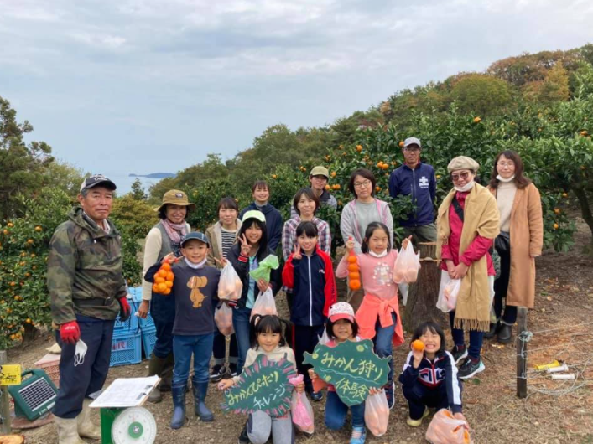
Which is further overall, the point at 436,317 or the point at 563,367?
the point at 436,317

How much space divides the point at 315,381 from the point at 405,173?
103 inches

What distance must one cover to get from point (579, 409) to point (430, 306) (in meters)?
1.65

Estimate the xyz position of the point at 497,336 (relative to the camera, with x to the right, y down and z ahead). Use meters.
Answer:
(2.09, 1.19, 4.67)

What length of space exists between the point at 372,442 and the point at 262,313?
1.23 m

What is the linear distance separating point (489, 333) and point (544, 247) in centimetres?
235

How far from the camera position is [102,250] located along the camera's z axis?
3.28m

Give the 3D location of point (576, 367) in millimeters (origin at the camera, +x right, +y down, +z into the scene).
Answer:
(2522, 1310, 4054)

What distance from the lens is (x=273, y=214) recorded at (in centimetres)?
454

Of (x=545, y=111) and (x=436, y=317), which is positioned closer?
(x=436, y=317)

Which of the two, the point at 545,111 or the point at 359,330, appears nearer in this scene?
the point at 359,330

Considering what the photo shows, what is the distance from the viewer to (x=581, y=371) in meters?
3.97

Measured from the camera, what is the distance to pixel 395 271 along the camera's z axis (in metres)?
3.53

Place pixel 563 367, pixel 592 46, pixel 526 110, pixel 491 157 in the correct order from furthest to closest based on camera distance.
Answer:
pixel 592 46, pixel 526 110, pixel 491 157, pixel 563 367

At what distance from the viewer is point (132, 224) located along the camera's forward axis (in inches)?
482

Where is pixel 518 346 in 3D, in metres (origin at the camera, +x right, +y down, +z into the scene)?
(1.73, 0.97, 3.51)

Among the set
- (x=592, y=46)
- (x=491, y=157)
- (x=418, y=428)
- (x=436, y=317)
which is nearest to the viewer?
(x=418, y=428)

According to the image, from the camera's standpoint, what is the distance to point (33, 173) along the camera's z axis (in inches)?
712

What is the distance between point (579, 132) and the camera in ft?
20.4

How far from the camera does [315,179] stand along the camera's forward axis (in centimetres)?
471

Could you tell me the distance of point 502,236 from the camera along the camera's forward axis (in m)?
4.36

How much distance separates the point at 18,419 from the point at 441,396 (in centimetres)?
346

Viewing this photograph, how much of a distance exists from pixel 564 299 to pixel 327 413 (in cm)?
392
